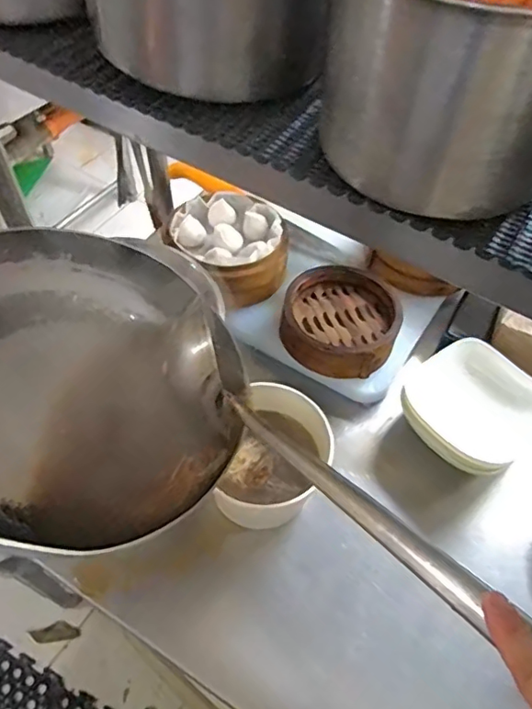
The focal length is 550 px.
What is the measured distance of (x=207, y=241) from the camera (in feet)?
2.460

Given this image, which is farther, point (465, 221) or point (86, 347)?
point (86, 347)

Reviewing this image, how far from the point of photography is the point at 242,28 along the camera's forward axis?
0.297 metres

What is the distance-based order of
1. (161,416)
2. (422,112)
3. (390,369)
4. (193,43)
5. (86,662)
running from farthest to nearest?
(86,662)
(390,369)
(161,416)
(193,43)
(422,112)

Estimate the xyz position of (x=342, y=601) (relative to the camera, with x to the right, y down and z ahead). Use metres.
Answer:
(0.080, 0.258, 0.557)

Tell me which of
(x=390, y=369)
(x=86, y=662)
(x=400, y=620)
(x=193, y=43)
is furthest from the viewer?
(x=86, y=662)

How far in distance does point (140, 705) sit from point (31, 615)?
330mm

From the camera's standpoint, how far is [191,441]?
0.473m

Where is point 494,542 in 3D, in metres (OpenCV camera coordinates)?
(0.254, 0.208, 0.587)

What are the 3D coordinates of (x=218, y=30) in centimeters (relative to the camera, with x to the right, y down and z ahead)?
(-2.5, -17.4, 30.3)

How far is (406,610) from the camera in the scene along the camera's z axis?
0.538 m

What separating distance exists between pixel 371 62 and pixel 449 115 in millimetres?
41

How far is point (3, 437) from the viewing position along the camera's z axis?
475 mm

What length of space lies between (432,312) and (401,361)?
101mm

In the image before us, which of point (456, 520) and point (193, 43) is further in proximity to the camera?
point (456, 520)

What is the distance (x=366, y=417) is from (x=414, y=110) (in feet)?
1.581

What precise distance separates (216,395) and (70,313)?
212mm

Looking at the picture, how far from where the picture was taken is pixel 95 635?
1.265 metres

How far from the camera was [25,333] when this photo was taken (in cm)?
51.2

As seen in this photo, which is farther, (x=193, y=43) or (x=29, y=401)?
(x=29, y=401)

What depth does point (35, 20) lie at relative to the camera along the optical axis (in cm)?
34.9

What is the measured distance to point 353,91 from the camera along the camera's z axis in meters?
0.253

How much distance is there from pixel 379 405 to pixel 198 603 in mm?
318
